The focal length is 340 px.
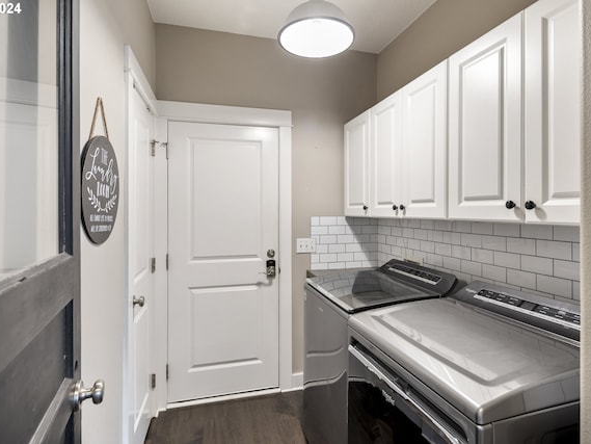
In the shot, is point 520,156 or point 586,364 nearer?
point 586,364

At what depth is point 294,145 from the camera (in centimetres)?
264

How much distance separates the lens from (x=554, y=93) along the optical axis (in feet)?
3.37

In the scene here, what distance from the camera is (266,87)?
2.57m

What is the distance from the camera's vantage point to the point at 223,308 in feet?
8.23

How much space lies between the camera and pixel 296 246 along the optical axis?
8.69 ft

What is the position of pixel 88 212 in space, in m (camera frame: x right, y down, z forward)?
(-0.67, -0.03, 1.12)

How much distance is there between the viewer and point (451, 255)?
199 cm

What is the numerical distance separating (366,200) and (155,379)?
190 centimetres

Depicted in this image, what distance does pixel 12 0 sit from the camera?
545 millimetres

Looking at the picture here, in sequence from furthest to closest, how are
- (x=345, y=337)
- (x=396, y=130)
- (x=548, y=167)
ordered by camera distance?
(x=396, y=130)
(x=345, y=337)
(x=548, y=167)

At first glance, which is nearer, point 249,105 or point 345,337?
point 345,337

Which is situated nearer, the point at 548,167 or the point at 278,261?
the point at 548,167

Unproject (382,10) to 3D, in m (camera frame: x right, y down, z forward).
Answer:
(0.57, -1.37, 2.18)

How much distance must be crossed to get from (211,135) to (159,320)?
136cm

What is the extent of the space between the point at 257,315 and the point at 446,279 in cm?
140

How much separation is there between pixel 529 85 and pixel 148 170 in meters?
2.04

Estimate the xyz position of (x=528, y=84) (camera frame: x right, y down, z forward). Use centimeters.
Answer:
(79, -46, 111)

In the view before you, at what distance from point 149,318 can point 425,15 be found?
106 inches

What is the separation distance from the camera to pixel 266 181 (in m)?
2.56

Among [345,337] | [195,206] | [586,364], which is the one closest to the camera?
[586,364]

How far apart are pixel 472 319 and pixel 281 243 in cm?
150

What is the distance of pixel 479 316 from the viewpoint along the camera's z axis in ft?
4.53
